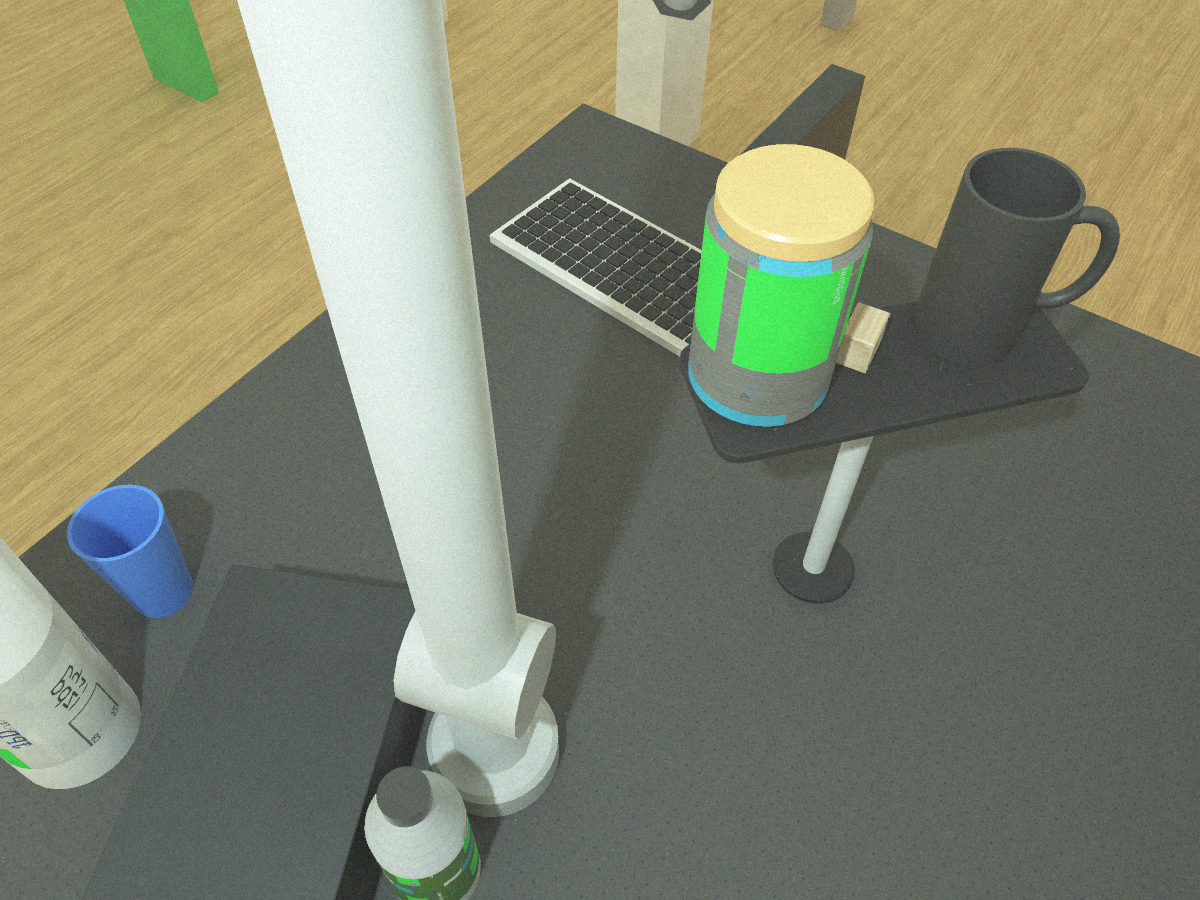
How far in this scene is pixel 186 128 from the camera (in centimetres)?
240.8

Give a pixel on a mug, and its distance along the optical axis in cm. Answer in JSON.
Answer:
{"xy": [1005, 253], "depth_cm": 55.5}

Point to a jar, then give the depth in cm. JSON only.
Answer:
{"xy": [777, 281], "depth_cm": 49.5}

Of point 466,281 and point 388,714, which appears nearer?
point 466,281

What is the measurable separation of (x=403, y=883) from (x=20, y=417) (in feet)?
5.29

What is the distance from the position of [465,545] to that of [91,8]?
2956mm

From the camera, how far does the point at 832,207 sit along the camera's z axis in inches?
19.41

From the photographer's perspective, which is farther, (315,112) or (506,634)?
(506,634)

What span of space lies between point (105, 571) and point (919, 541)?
643 mm

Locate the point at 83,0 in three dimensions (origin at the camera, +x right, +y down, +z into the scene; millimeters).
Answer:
(-1453, -1265, 2775)

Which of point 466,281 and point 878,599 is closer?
point 466,281

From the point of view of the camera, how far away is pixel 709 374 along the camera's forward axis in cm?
57.4

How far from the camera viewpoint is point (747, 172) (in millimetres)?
510

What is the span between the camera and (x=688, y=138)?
7.734 feet

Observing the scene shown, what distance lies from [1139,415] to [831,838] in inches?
20.45

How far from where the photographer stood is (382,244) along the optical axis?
308mm

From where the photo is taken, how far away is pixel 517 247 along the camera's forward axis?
104.5cm

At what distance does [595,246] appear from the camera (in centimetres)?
104.4

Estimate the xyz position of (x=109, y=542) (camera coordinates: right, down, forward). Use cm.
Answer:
(-37.9, 7.2, 76.3)
